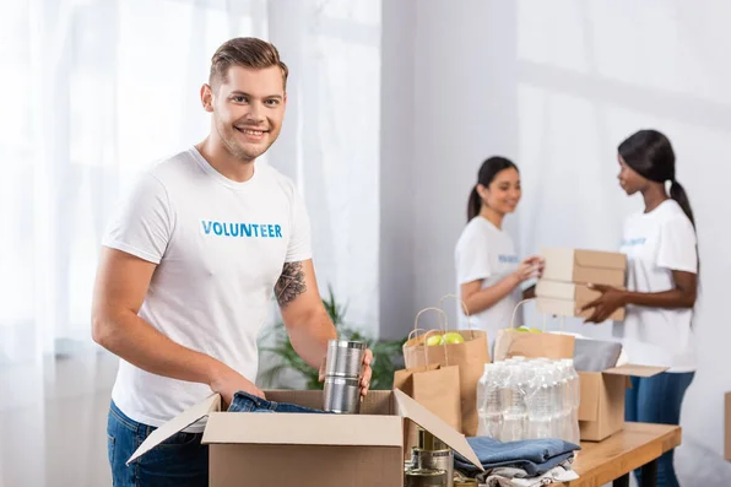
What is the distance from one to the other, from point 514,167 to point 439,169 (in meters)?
0.81

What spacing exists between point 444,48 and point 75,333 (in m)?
2.68

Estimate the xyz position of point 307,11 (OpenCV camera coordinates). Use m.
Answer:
(-0.30, -1.19, 4.77)

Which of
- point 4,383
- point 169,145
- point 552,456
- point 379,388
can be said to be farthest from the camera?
point 379,388

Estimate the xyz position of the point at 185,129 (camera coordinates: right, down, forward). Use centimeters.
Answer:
(-75, -48, 388)

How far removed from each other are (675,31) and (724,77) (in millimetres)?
322

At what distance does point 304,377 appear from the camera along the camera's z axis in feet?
15.1

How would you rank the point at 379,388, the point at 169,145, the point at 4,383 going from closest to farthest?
1. the point at 4,383
2. the point at 169,145
3. the point at 379,388

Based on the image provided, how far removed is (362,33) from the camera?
16.1ft

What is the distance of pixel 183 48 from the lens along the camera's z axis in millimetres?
3890

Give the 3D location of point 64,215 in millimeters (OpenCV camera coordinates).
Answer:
(-1075, -101, 3310)

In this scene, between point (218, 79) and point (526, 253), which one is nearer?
point (218, 79)

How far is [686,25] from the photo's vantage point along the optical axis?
425cm

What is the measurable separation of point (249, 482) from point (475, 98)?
12.6 feet

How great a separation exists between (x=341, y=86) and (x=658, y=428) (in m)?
2.81

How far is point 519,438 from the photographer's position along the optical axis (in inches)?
83.6

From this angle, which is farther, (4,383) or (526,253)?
(526,253)

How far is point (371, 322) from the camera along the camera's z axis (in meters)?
4.92

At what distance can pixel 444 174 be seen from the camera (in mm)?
5109

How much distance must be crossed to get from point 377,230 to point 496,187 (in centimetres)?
82

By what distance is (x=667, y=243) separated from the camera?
388 centimetres

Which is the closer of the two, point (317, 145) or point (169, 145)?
point (169, 145)

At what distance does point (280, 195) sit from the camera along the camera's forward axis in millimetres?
2088
